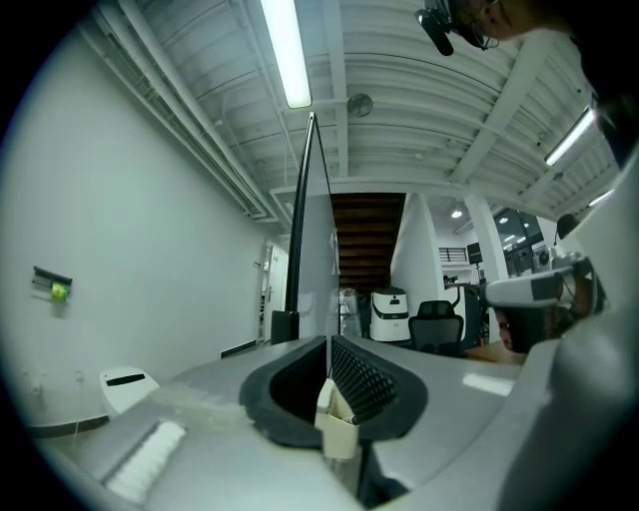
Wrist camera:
Question: Find the distance between the spot at pixel 368,181 and the camera. [centimetres] Write numbers in words.
Answer: one hundred seventy-seven centimetres

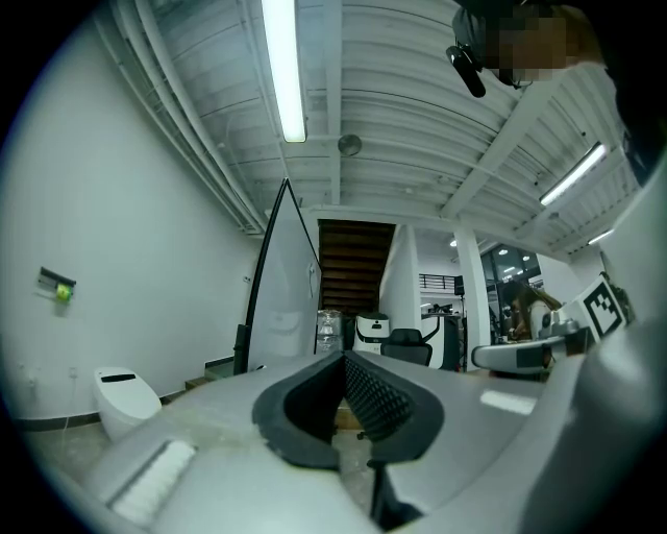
Question: Find the distance between the spot at pixel 395,131 and the camera. [centimetres] Write numbers in words.
Answer: one hundred twenty-three centimetres

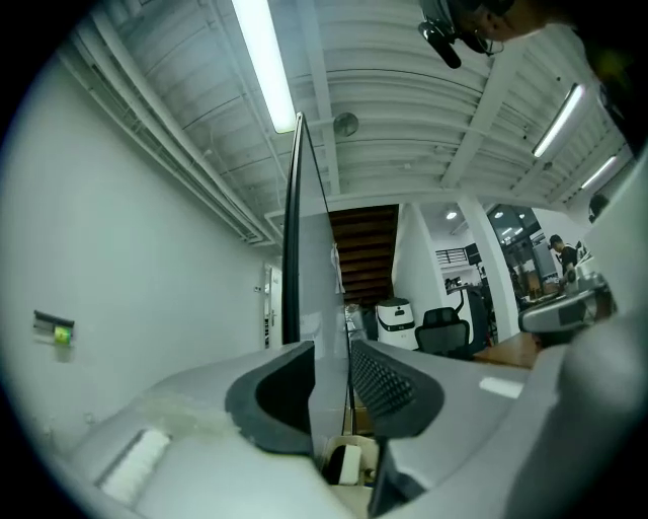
Question: Find the distance between the spot at pixel 419,189 and the camera. [centimetres] Write numbers in words.
Answer: one hundred seventy-eight centimetres

